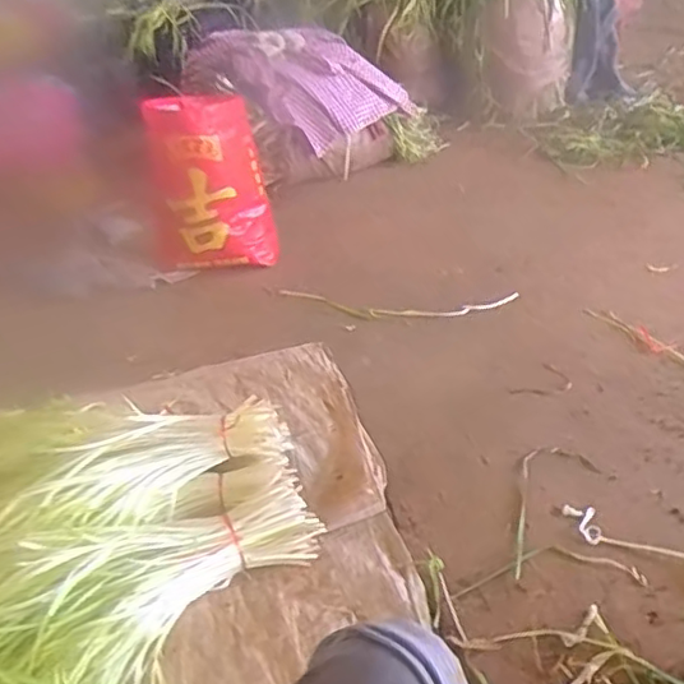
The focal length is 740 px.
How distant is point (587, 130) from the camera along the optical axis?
2.307m

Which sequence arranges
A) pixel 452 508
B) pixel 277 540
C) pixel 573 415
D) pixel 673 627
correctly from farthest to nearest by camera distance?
pixel 573 415 > pixel 452 508 > pixel 277 540 > pixel 673 627

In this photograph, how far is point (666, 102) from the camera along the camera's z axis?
96.10 inches

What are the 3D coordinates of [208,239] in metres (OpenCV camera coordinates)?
(-0.310, -0.240, 1.756)

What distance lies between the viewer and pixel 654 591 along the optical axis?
955 mm

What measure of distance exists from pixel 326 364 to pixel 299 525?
0.475 meters

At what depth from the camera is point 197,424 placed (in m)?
1.135

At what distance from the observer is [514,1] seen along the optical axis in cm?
231.7

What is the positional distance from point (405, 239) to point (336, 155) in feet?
1.429

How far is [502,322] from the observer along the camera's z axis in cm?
150.1

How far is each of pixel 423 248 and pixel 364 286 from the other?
0.589 feet

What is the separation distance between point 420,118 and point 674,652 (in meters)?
1.776

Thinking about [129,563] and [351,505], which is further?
[351,505]

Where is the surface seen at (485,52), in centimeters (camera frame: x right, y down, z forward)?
(48.3, -97.2, 248.2)

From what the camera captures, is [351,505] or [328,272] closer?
[351,505]

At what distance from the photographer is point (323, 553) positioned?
3.445 feet

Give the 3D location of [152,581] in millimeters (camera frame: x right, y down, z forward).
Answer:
(-239, 302, 956)

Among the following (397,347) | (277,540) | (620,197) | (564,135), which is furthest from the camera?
(564,135)

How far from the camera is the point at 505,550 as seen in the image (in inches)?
40.86

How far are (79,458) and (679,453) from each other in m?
0.910

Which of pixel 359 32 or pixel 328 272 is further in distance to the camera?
pixel 359 32

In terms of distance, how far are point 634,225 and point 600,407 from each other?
755 millimetres

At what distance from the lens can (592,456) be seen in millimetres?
1166
